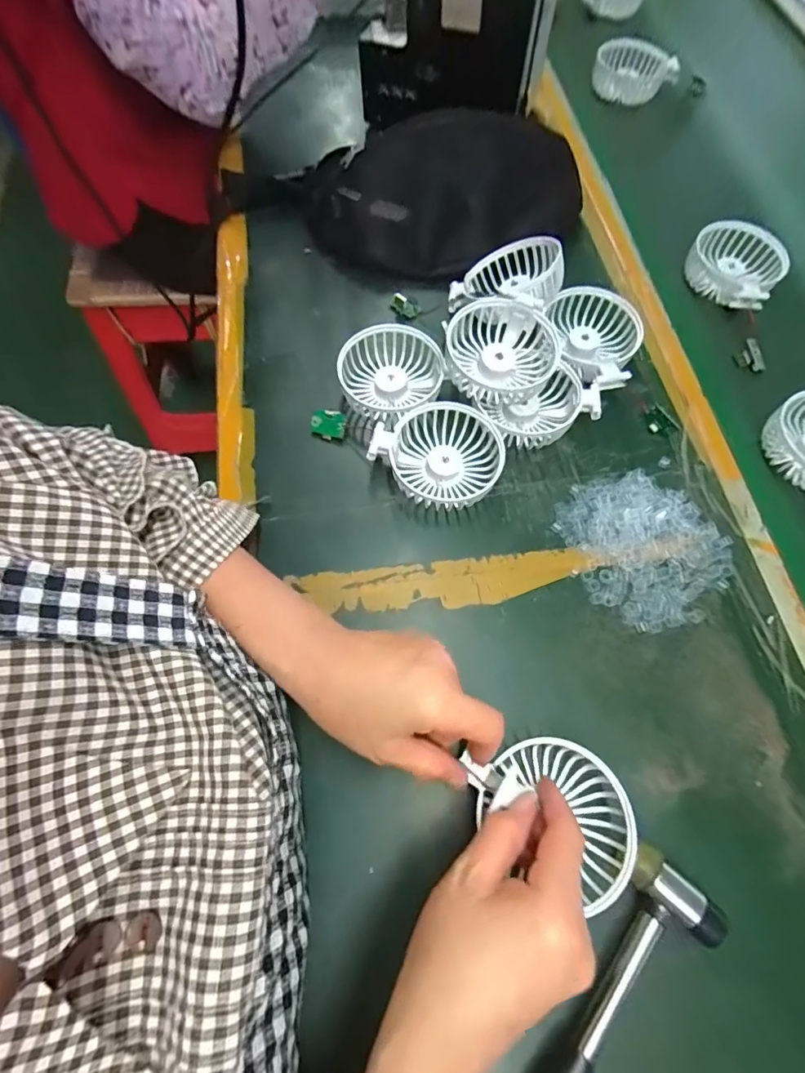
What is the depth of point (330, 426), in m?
0.406
